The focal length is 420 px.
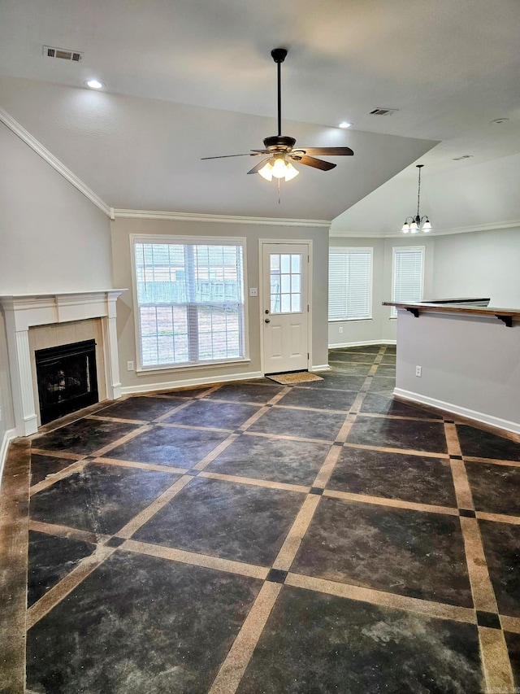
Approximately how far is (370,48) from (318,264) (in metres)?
4.00

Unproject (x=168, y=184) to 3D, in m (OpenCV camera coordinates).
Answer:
(-1.10, -1.95, 5.00)

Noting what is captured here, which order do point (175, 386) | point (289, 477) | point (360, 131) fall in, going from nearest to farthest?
point (289, 477), point (360, 131), point (175, 386)

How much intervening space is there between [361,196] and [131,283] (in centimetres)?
343

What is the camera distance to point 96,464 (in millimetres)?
3506

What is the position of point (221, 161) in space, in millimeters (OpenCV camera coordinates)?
(-436, -2093, 4719)

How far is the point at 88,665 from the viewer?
5.46 ft

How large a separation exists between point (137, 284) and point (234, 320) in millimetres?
1488

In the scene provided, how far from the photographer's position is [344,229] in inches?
333

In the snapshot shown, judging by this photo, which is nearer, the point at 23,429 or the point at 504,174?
the point at 23,429

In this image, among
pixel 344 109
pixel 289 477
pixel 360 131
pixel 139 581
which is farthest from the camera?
pixel 360 131

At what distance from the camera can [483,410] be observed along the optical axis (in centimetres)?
430

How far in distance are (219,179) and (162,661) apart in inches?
186

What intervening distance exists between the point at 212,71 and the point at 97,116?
137 cm

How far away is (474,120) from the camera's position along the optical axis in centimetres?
416

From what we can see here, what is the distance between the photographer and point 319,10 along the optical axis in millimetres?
2361

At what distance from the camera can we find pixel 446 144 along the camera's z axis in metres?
4.96

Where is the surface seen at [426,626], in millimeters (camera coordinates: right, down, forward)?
(725, 1216, 1822)

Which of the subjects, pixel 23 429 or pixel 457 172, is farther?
pixel 457 172

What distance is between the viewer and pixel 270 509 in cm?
278

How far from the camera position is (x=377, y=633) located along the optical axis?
179 centimetres

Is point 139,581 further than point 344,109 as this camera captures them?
No

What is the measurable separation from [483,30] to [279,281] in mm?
4149
